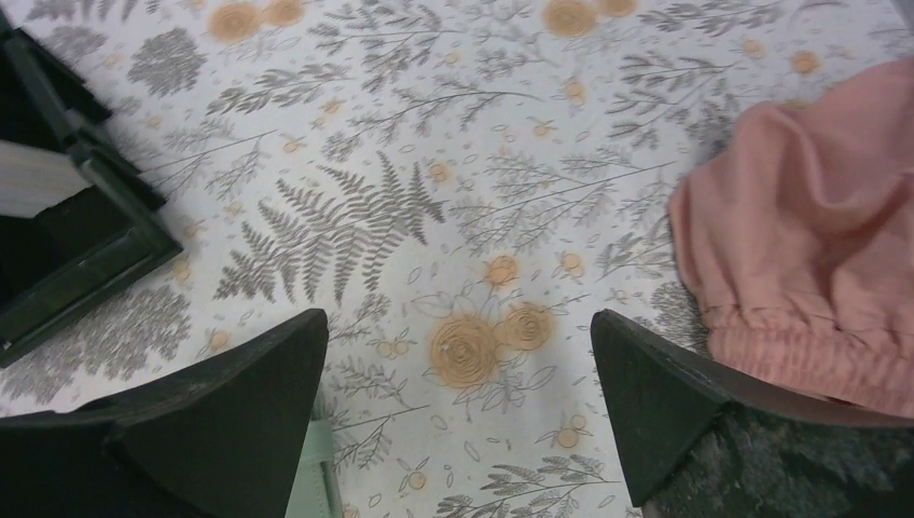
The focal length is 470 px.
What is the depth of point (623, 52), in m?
0.344
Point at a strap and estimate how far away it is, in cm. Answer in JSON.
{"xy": [318, 437], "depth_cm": 26.1}
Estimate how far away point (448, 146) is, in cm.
32.5
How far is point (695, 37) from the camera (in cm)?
34.7
